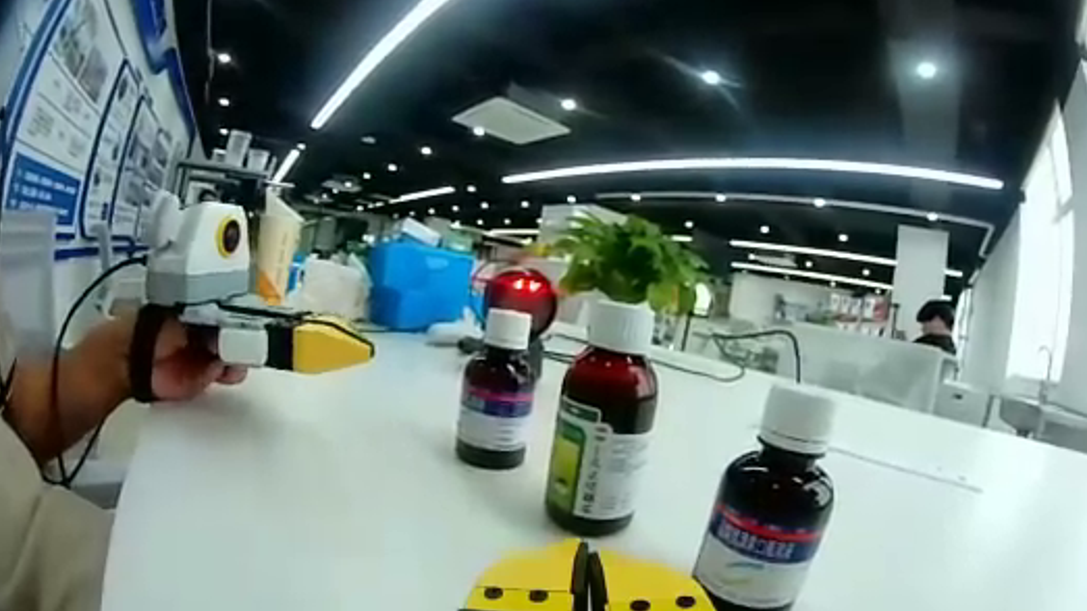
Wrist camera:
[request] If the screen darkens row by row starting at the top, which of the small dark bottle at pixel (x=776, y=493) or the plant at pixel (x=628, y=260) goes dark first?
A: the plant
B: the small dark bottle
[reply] A
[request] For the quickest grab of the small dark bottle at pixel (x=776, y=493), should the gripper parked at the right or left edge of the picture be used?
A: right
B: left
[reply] A
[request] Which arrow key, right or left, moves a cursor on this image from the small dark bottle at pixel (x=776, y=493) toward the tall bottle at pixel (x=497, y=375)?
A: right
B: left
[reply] B
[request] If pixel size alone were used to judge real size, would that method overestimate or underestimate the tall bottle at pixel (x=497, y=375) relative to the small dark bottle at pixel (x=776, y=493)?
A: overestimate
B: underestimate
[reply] B
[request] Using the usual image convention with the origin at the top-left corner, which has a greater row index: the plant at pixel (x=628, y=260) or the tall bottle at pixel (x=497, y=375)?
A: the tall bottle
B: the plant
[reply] A
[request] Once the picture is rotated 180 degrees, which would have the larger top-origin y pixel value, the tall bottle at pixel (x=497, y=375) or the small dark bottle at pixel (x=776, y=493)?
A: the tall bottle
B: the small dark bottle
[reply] A
